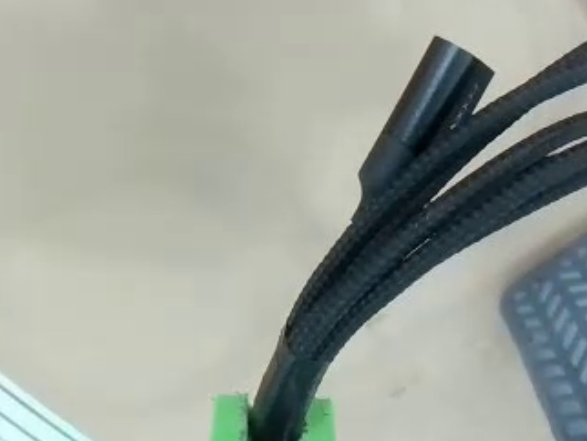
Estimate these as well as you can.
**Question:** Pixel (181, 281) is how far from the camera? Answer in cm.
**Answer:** 32.8cm

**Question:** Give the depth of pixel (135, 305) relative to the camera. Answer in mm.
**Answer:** 333mm

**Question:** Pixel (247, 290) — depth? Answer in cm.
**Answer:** 33.4cm

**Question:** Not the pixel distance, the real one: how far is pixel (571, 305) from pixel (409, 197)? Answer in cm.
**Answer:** 22.9cm

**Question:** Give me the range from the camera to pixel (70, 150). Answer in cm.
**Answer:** 28.8cm

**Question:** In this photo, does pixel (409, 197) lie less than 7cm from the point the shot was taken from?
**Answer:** Nope

